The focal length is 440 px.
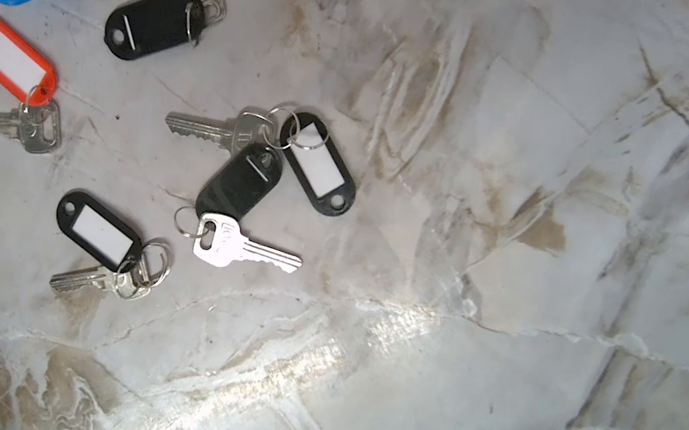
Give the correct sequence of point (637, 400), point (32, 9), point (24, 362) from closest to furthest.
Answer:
point (32, 9) → point (24, 362) → point (637, 400)

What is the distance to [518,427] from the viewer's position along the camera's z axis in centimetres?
23.7

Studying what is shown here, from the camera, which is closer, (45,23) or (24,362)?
(45,23)

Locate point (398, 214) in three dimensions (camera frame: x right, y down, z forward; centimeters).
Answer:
(2.3, 0.0, 21.6)

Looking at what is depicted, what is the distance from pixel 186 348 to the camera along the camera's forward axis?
0.714 ft

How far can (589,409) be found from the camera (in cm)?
23.7

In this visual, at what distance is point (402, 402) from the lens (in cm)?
23.0

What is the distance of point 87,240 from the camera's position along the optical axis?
201 millimetres

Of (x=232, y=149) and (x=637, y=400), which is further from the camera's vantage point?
(x=637, y=400)

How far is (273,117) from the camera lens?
20.4 centimetres

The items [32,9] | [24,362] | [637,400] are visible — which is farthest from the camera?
[637,400]

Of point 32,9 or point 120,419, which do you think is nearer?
point 32,9

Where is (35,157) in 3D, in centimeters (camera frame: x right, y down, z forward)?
(-15.1, -2.6, 19.8)

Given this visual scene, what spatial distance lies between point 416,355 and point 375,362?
2.0cm

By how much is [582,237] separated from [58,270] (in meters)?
0.254

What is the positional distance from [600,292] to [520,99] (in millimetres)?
93

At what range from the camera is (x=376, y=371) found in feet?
0.744

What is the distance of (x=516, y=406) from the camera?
0.235m

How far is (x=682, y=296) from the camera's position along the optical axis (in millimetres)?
232

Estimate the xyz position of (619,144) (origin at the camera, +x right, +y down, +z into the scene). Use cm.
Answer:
(11.9, -2.9, 21.9)

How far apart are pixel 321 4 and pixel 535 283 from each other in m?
0.156

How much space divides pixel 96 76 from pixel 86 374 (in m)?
0.143

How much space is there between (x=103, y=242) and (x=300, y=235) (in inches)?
3.78
